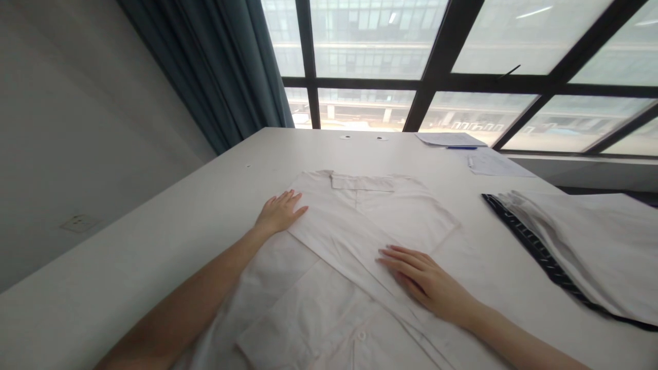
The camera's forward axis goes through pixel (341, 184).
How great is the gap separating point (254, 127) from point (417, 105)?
1.215 meters

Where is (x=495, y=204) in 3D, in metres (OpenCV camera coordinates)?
(0.419, 0.072, 0.437)

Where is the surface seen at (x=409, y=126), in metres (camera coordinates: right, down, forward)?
(0.545, -0.627, 1.293)

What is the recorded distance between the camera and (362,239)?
34.6cm

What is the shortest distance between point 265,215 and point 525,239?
56.9 centimetres

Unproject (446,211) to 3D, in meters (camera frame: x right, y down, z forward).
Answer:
(0.271, 0.092, 0.419)

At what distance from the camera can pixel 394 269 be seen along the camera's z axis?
10.92 inches

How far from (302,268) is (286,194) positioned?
9.39 inches

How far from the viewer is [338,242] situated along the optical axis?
0.340 m

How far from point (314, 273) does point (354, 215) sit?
0.587 feet

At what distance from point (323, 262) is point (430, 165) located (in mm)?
591

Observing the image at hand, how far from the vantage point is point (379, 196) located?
0.463 meters

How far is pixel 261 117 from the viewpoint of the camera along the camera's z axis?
1.126 meters

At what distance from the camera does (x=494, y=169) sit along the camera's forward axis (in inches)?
24.33

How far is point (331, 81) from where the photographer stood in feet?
3.728

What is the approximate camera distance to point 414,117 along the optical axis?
1.238m

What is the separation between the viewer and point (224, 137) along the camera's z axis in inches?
47.63
